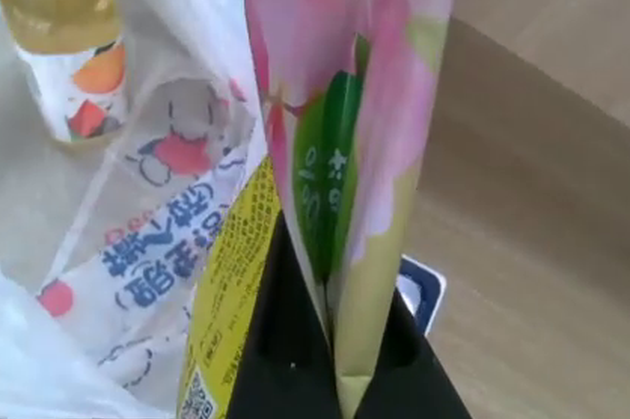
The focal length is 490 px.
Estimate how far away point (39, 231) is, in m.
0.364
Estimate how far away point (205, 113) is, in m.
0.407
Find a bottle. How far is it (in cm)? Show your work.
Position in the image: (59, 15)
Opposite edges: (24, 63), (122, 46)
Size in the image = sqrt((122 - 24)^2 + (63 - 46)^2) = 99 px
Physical size: about 5.6 cm
Depth = focal length * physical size / size in the image = 490 * 5.6 / 99 = 27.7 cm
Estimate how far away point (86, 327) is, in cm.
34.8
